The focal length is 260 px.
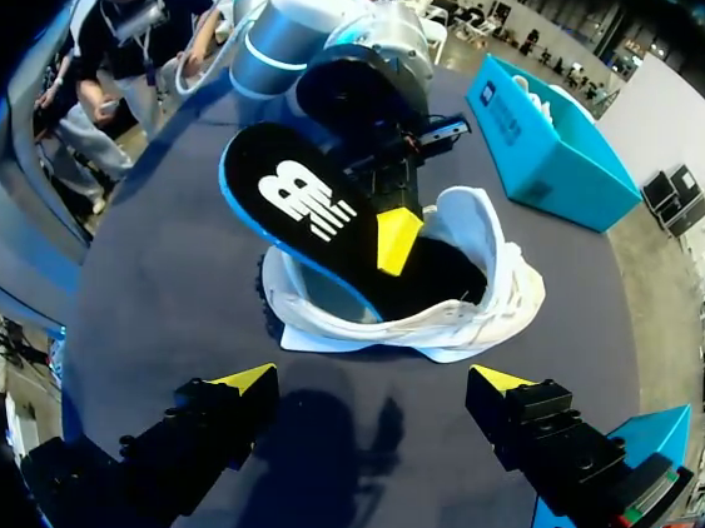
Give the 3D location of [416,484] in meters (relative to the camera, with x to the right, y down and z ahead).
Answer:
(0.057, 0.214, 0.183)

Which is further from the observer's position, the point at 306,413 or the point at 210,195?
the point at 210,195

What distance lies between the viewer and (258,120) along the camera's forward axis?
0.381m

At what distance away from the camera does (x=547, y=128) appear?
26.0 centimetres

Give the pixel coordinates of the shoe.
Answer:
(457, 305)

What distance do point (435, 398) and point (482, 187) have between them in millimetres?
319

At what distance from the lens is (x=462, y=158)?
0.396 m

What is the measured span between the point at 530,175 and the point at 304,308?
369 millimetres

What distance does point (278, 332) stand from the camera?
24.1 cm

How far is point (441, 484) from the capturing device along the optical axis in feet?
0.600

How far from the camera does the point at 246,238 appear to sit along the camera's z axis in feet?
0.924

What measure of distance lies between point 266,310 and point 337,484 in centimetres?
18.4

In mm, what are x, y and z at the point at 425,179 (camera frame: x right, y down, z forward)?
(103, -123, 356)

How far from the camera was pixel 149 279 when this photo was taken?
244 millimetres

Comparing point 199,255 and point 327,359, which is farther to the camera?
point 199,255

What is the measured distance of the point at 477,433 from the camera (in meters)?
0.210

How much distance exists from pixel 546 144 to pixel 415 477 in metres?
0.441

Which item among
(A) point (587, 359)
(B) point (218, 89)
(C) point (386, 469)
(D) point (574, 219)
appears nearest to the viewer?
(C) point (386, 469)
